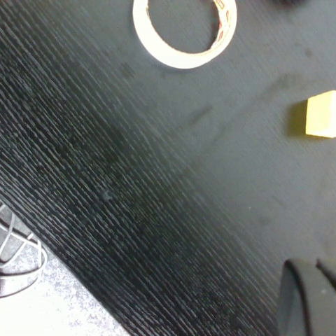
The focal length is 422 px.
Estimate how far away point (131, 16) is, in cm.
38.5
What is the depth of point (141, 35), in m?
0.381
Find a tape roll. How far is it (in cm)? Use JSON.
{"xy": [185, 31], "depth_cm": 40.5}
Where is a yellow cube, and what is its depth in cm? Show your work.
Position in the image: (334, 112)
Edge pixels: (332, 137), (335, 90)
Size in pixels = sqrt((335 - 332)^2 + (137 - 90)^2) = 47 px
Physical size ≈ 4.6 cm
Distance = focal length * physical size / size in pixels = 422 * 4.6 / 47 = 41.3 cm
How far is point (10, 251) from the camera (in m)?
1.121
